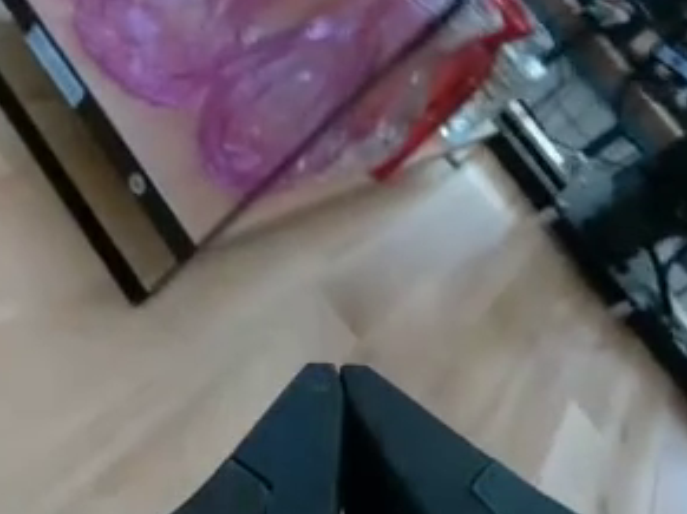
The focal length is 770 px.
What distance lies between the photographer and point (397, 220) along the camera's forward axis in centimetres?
52.4

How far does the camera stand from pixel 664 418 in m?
0.664

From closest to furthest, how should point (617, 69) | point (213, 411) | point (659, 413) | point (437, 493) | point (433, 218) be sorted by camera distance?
point (437, 493)
point (213, 411)
point (433, 218)
point (659, 413)
point (617, 69)

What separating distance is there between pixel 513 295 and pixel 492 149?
20.2cm

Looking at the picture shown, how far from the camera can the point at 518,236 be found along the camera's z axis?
0.663 m

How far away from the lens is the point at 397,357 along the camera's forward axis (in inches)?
16.94

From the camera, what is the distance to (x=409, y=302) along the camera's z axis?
1.551 ft

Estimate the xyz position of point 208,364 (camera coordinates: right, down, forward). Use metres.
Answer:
(-0.058, 0.046, 0.324)

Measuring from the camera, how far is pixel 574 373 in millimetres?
586

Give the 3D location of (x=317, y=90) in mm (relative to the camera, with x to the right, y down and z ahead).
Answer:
(-10, -59, 272)

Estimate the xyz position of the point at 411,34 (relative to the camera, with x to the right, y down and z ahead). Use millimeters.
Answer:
(20, -65, 228)

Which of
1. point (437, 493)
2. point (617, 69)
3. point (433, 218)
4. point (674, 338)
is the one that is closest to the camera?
point (437, 493)

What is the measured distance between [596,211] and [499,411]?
1.067 ft

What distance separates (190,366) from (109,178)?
0.089m

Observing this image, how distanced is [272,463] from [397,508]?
0.50 inches

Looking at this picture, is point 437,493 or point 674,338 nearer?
point 437,493

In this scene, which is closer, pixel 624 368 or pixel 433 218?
pixel 433 218

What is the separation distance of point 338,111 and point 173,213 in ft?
0.267

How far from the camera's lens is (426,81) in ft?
1.138

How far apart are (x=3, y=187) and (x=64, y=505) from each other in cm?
13.0

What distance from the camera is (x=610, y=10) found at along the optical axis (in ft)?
5.664

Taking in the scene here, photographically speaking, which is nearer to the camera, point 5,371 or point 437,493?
point 437,493

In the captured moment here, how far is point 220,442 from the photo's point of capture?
0.304 m
